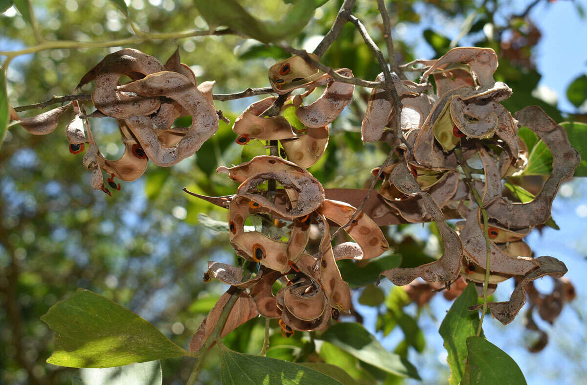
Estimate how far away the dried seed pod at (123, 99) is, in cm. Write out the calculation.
Endpoints: (93, 70), (164, 70)
Physical size ≈ 3.0 cm
Size in pixels = 164 − 93 = 71 px
Focal length ≈ 1080 px
Distance from the camera = focal length × physical size ÷ size in pixels = 1080 × 3.0 ÷ 71 = 45.6 cm
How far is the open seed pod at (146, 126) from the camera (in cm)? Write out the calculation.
Endpoints: (155, 72), (188, 157)
Physical size ≈ 3.9 cm
Size in pixels = √((188 − 155)² + (157 − 72)²) = 91 px
Distance from the camera = focal length × physical size ÷ size in pixels = 1080 × 3.9 ÷ 91 = 46.3 cm
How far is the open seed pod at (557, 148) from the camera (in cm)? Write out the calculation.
Endpoints: (542, 109), (505, 226)
Physical size ≈ 5.7 cm
Size in pixels = √((542 − 505)² + (226 − 109)²) = 123 px
Distance from the camera = focal length × physical size ÷ size in pixels = 1080 × 5.7 ÷ 123 = 50.0 cm
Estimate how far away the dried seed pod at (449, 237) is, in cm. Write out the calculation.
Endpoints: (405, 163), (394, 284)
Physical size ≈ 5.4 cm
Size in pixels = √((405 − 394)² + (284 − 163)²) = 121 px
Distance from the camera = focal length × physical size ÷ size in pixels = 1080 × 5.4 ÷ 121 = 48.2 cm
